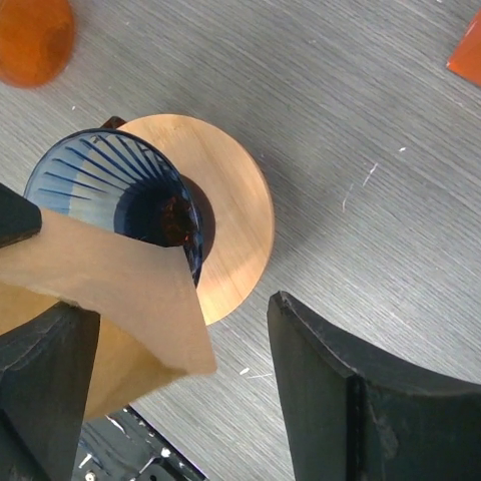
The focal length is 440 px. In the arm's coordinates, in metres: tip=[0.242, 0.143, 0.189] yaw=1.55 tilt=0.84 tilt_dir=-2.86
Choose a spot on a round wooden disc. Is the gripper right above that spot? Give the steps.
Round wooden disc: at (209, 157)
Going straight down, the gripper lands at: (234, 267)
Offset right in the picture ≈ -0.013 m
Offset up in the picture ≈ 0.057 m
Picture right, in the arm's axes = (cos(yaw), sin(yaw)) = (cos(1.55), sin(1.55)) = (0.021, 1.000)
Picture up, in the arm's axes = (-sin(yaw), cos(yaw)) = (-1.000, 0.021)
Move = offset right × picture right + offset up × picture up = -0.013 × (0.021, 1.000) + 0.057 × (-1.000, 0.021) = (-0.057, -0.012) m
Goal = tip + move = (0.242, 0.143) + (-0.057, -0.012) = (0.185, 0.131) m
Distance to move = √((-0.057)² + (-0.012)²) = 0.058 m
Lined up (within 0.02 m)? 0.058 ≥ 0.02, so no
